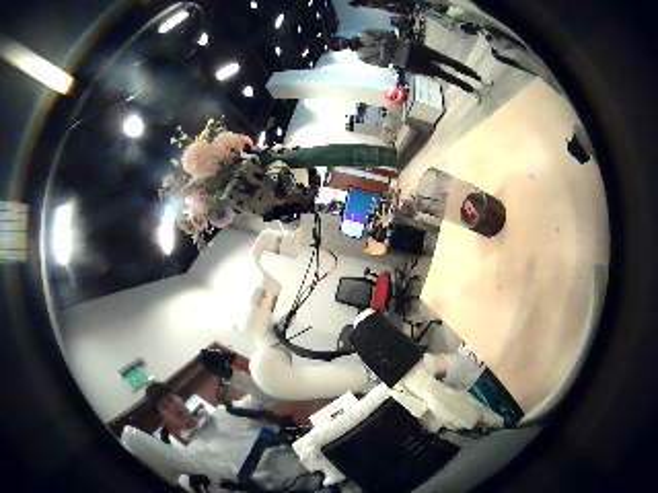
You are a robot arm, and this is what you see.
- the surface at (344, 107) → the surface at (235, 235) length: 455 centimeters
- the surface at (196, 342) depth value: 112 centimeters
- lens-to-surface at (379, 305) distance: 176 centimeters
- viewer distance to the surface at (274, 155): 27 centimeters
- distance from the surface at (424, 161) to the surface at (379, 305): 248 centimeters
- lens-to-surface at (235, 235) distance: 280 centimeters
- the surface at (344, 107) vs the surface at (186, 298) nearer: the surface at (186, 298)
